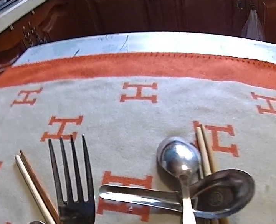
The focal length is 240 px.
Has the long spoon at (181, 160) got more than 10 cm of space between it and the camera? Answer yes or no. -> Yes.
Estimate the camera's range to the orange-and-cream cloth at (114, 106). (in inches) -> 11.4 in.
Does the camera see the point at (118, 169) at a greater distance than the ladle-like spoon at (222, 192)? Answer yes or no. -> Yes.
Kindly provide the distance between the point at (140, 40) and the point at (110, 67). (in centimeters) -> 11.7 cm.
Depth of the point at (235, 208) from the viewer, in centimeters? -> 15.2 cm.
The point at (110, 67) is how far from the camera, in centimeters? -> 36.8 cm.
